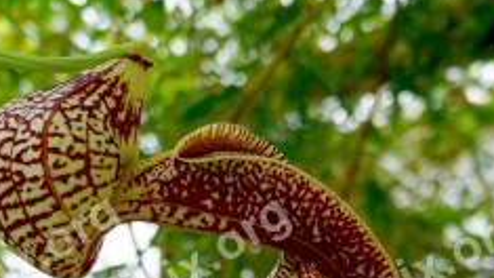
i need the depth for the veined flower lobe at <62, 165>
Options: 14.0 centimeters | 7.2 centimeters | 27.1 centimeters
27.1 centimeters
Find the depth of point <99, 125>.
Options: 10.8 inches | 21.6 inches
10.8 inches
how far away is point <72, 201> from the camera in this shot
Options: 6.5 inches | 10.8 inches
10.8 inches
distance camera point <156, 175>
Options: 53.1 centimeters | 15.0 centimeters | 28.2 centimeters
28.2 centimeters
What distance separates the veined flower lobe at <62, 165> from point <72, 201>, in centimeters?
0.6 centimeters
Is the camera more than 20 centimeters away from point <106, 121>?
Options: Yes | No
Yes
